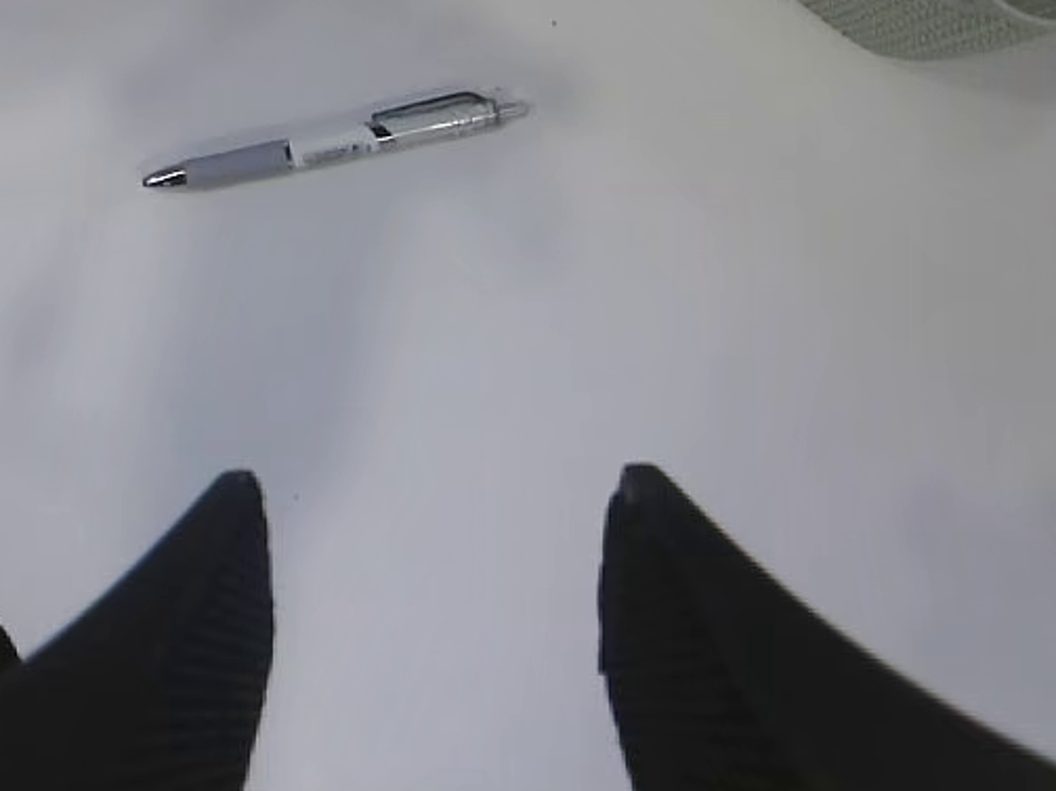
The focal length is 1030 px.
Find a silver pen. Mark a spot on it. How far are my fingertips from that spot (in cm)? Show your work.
Where the fingertips would meet: at (433, 497), depth ≈ 12.1 cm
Silver pen: at (454, 116), depth ≈ 39.9 cm
Forward = object depth − fingertip depth = 39.9 − 12.1 = 27.8 cm
Right of the fingertips ≈ 0.6 cm
Down from the fingertips ≈ -8.9 cm
Straight-line distance = √(forward² + right² + down²) = √(27.8² + 0.6² + (-8.9)²) = 29.2 cm
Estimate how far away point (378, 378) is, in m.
0.394
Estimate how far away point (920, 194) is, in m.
0.432
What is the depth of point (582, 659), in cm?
39.3
